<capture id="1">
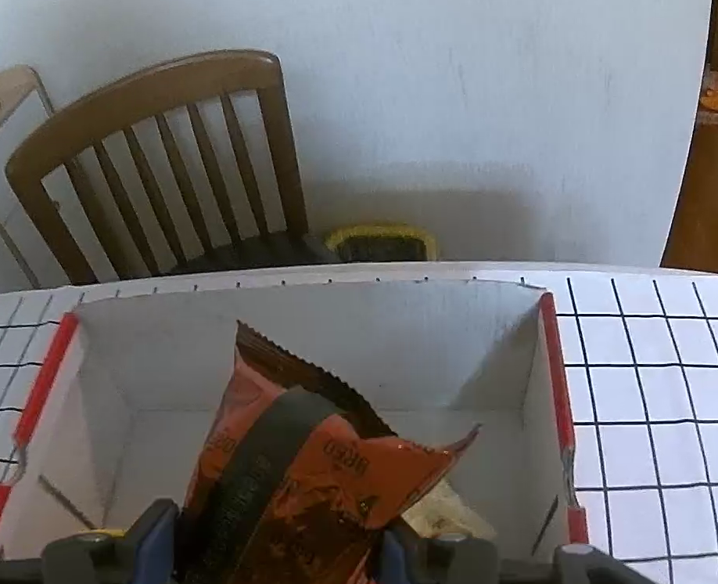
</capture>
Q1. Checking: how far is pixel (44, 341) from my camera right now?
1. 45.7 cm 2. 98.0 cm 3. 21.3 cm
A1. 1. 45.7 cm

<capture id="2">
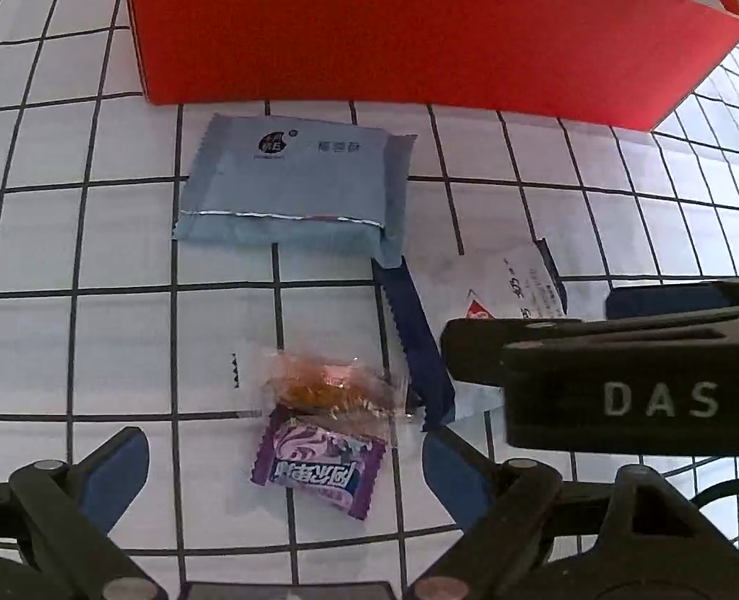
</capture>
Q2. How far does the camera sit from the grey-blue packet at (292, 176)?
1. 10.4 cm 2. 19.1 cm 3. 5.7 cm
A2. 2. 19.1 cm

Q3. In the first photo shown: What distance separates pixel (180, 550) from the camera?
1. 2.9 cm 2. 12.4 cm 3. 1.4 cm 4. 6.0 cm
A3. 2. 12.4 cm

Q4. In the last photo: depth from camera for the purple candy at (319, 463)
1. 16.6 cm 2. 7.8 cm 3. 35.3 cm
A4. 1. 16.6 cm

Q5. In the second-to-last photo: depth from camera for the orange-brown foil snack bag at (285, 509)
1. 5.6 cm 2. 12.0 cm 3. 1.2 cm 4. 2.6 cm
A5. 2. 12.0 cm

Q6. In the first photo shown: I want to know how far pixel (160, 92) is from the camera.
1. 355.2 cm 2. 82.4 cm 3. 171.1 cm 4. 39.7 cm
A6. 2. 82.4 cm

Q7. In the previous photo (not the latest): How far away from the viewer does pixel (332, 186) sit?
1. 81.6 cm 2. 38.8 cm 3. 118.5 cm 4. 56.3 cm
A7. 3. 118.5 cm

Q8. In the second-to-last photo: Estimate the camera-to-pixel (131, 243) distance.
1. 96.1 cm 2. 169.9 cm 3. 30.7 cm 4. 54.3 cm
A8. 1. 96.1 cm

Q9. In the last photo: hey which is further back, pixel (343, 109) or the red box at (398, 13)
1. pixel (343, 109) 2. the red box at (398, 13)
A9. 1. pixel (343, 109)

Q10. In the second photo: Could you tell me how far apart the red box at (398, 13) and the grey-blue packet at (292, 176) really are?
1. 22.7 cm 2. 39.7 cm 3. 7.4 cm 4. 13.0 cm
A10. 3. 7.4 cm

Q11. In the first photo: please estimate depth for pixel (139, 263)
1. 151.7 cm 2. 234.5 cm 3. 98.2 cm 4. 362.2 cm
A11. 3. 98.2 cm

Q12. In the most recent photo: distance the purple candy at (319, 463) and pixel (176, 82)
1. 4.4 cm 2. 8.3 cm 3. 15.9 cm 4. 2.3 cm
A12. 3. 15.9 cm

